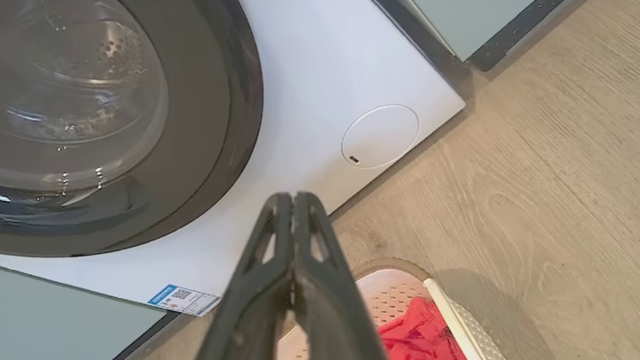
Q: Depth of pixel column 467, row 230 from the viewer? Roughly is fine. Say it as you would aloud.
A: Fifty-seven centimetres.
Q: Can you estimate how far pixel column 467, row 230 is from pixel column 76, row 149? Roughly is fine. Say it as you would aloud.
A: Fifty centimetres.
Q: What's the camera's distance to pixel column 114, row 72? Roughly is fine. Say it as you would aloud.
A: Forty-five centimetres.
